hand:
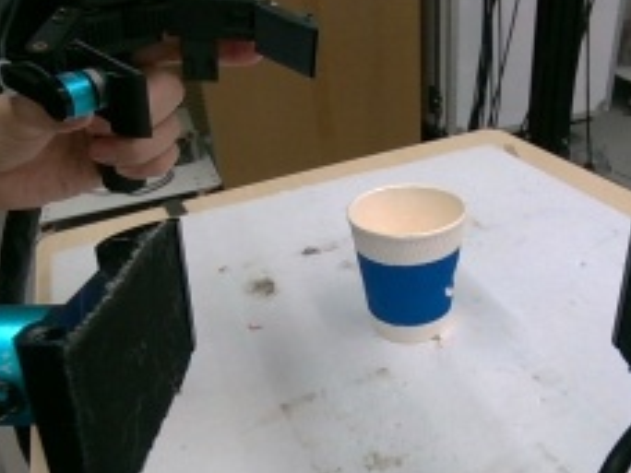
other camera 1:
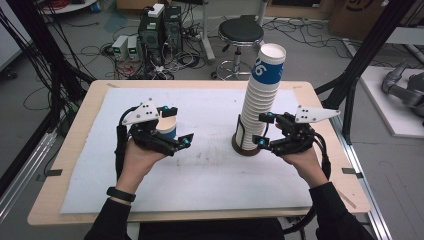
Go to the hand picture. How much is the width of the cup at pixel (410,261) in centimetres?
around 6.6 cm
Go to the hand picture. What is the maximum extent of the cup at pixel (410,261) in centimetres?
around 10.9 cm
